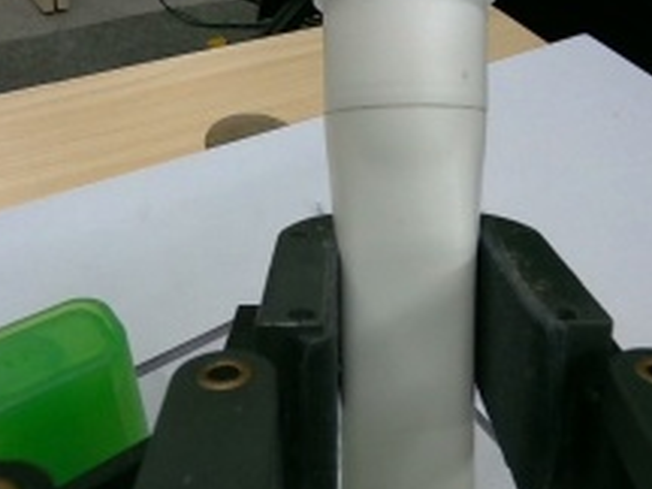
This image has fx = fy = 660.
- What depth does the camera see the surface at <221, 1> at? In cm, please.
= 181.7
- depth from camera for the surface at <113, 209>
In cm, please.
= 25.8
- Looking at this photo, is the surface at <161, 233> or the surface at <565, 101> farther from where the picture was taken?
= surface at <565, 101>
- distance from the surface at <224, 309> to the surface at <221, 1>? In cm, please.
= 175.0
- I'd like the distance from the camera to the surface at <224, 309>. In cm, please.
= 23.4
